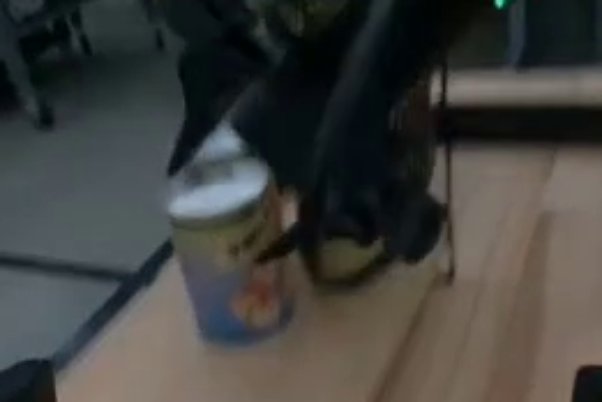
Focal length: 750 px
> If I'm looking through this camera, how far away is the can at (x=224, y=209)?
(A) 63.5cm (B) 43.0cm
B
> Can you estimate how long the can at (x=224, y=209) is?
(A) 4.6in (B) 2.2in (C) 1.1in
A
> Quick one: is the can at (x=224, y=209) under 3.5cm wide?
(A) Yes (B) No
B
